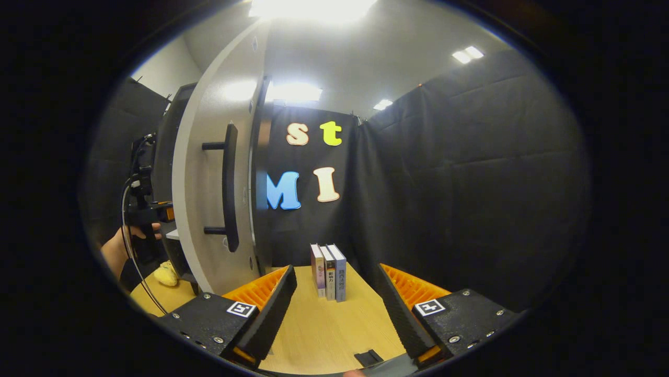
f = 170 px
<question>So how far is the spot at pixel x=407, y=97 from the spot at pixel x=275, y=186 (m)?</question>
<answer>It comes to 1.07 metres.</answer>
<question>How far is the spot at pixel x=407, y=97 from me, looking through this camera (m)?</question>
<answer>About 0.80 metres from the camera.</answer>
<question>Which has the larger distance to the camera, the spot at pixel x=305, y=113 or the spot at pixel x=275, y=177?</question>
<answer>Looks like the spot at pixel x=305, y=113.</answer>
<question>In terms of distance to the camera, which is greater: the spot at pixel x=319, y=141 or the spot at pixel x=275, y=186?</question>
<answer>The spot at pixel x=319, y=141 is further.</answer>
